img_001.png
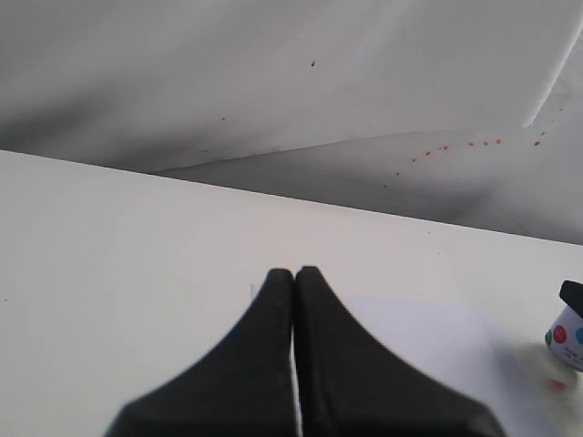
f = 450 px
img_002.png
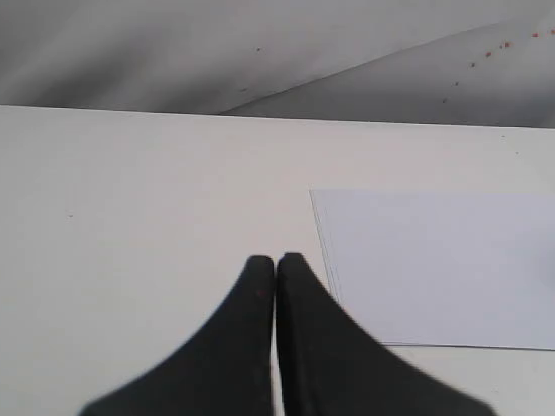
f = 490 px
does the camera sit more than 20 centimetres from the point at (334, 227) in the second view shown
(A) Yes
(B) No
(A) Yes
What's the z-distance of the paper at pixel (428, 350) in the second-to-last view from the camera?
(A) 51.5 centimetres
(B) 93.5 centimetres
(A) 51.5 centimetres
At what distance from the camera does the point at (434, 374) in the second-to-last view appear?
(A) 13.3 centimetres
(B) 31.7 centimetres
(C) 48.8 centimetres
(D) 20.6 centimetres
(C) 48.8 centimetres
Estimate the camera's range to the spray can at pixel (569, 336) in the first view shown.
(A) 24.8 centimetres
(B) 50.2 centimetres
(B) 50.2 centimetres
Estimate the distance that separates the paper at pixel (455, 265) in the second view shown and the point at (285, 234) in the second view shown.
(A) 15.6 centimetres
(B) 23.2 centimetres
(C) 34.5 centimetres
(A) 15.6 centimetres
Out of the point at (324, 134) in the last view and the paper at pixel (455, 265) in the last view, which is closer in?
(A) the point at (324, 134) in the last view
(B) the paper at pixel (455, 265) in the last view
(B) the paper at pixel (455, 265) in the last view
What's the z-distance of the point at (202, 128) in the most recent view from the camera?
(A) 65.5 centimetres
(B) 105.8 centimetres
(A) 65.5 centimetres
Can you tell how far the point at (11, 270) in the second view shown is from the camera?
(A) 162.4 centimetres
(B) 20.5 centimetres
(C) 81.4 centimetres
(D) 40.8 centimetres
(D) 40.8 centimetres
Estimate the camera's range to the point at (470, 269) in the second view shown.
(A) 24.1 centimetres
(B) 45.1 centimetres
(B) 45.1 centimetres
